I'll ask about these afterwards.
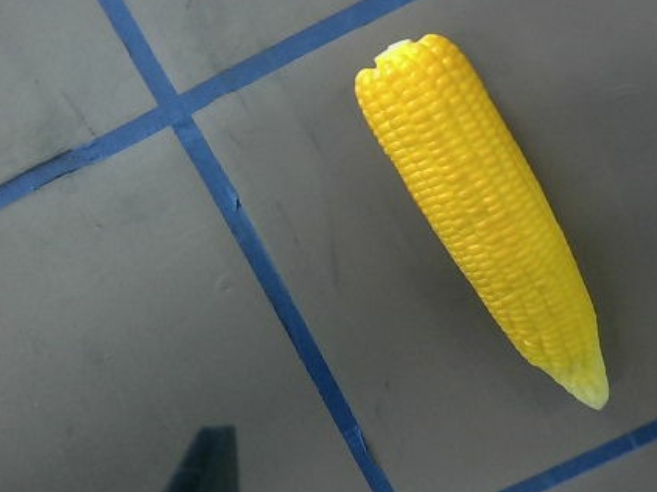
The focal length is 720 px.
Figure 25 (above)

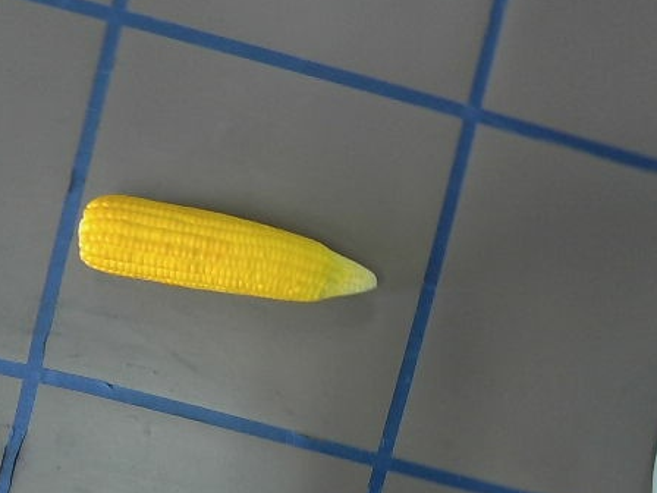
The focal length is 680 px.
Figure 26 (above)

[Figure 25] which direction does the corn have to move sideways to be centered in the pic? left
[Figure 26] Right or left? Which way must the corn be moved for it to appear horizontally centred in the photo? right
